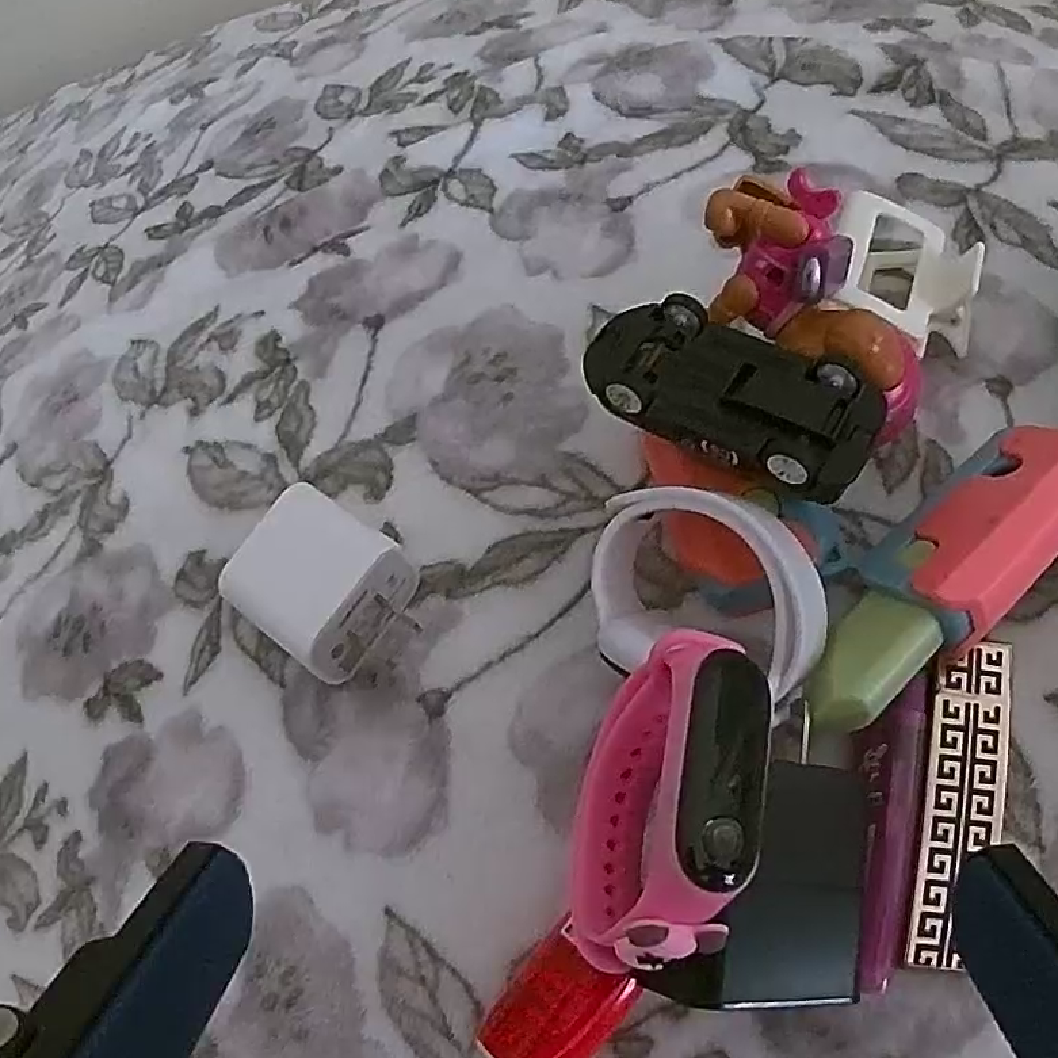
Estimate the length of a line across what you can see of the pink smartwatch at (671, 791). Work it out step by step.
Physical size ~ 6.5 cm
Edge pixels: (652, 969), (689, 630)
Size in pixels = sqrt((689 - 652)**2 + (969 - 630)**2) = 341 px
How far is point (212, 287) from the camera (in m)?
0.308
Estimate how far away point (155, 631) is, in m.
0.250
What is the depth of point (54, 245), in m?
0.380
